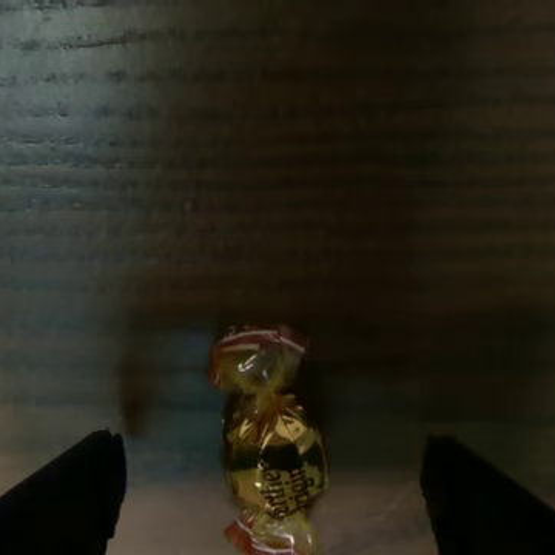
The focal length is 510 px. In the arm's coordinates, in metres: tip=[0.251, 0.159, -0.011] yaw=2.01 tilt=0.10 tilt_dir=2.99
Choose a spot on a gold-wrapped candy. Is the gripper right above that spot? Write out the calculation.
Gold-wrapped candy: pixel (272, 447)
Going straight down, the gripper lands at: (280, 437)
Offset right in the picture ≈ -0.002 m
Offset up in the picture ≈ 0.003 m
Picture right, in the arm's axes = (cos(yaw), sin(yaw)) = (cos(2.01), sin(2.01)) = (-0.425, 0.905)
Picture up, in the arm's axes = (-sin(yaw), cos(yaw)) = (-0.905, -0.425)
Move = offset right * picture right + offset up * picture up = -0.002 * (-0.425, 0.905) + 0.003 * (-0.905, -0.425) = (-0.002, -0.003) m
New position = tip + move = (0.251, 0.159) + (-0.002, -0.003) = (0.249, 0.156) m
Distance to move = sqrt((-0.002)^2 + (-0.003)^2) = 0.004 m
Lined up (within 0.02 m)? 0.004 < 0.02, so yes
